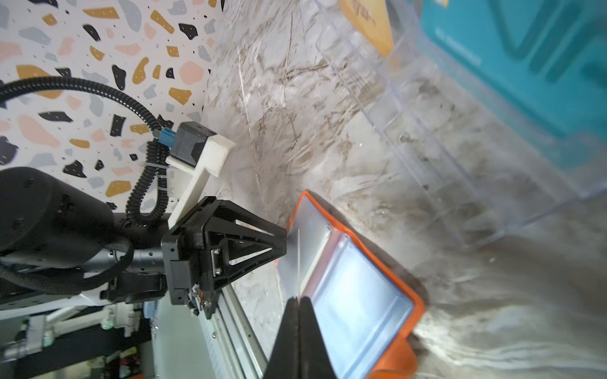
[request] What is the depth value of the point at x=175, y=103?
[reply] about 58.7 cm
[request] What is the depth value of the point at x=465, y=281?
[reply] about 12.8 cm
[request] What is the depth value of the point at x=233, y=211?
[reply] about 23.4 cm
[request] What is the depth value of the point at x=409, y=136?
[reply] about 16.0 cm
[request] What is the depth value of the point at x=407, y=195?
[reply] about 15.8 cm
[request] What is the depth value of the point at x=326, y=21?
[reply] about 23.9 cm
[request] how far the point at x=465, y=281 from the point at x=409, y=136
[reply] about 9.7 cm
